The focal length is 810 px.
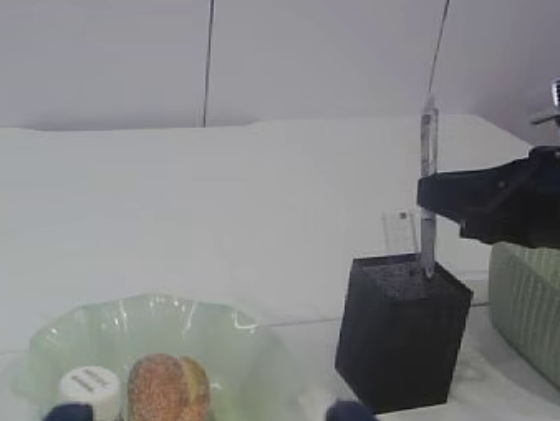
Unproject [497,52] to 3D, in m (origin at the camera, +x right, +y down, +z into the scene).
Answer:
(0.371, -0.271, 1.473)

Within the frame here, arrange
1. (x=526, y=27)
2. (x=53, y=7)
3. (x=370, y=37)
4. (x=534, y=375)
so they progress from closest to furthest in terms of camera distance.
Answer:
(x=534, y=375), (x=53, y=7), (x=370, y=37), (x=526, y=27)

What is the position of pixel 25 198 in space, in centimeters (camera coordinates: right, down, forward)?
(-31.9, -1.6, 99.8)

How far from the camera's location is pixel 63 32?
1.179 metres

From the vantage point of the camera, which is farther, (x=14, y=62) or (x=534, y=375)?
(x=14, y=62)

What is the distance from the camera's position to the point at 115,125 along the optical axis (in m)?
1.274

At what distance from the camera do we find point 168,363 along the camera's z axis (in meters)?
0.599

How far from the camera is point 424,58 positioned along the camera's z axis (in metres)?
1.426

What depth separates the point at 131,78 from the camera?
4.101 feet

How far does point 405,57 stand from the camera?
1.411m

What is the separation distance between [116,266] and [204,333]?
0.671ft

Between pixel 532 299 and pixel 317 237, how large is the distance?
0.294 metres

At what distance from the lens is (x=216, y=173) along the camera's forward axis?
114.0cm

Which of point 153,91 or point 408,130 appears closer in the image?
point 153,91

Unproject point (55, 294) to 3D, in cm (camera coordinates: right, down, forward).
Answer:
(-22.5, 8.4, 79.7)

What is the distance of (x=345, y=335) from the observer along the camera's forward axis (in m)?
0.712

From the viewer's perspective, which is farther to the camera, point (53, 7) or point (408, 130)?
point (408, 130)

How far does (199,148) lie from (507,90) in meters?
0.610

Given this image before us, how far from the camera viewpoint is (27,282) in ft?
2.660

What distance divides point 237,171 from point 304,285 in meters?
0.327

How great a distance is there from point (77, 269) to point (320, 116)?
2.167 feet

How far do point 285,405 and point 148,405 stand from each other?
0.355 feet

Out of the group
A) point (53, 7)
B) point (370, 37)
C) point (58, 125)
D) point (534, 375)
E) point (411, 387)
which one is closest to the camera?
point (411, 387)
